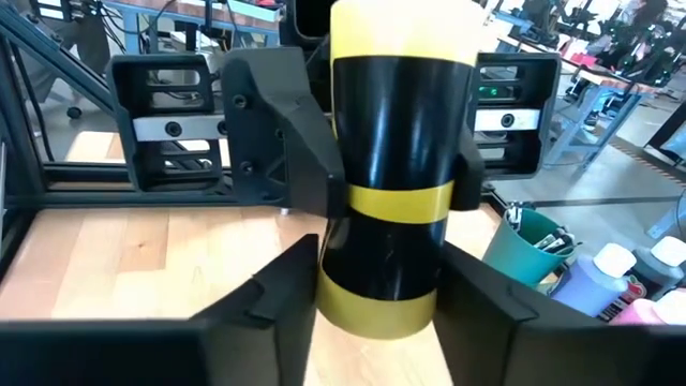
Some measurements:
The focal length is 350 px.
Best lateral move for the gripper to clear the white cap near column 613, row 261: left.
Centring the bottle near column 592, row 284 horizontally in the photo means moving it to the left.
